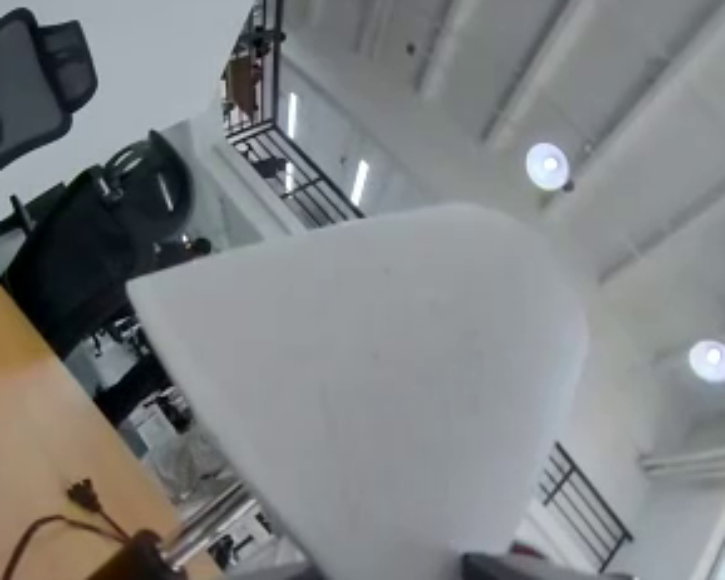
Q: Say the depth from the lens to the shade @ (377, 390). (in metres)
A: 0.113 m.
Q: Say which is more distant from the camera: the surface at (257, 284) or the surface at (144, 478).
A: The surface at (144, 478) is the farther one.
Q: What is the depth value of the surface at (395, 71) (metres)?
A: 5.259 m, roughly.
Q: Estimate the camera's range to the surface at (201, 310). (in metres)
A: Looks like 0.117 m.
